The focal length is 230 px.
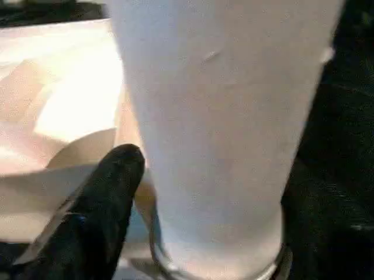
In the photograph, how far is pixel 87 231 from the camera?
62 millimetres
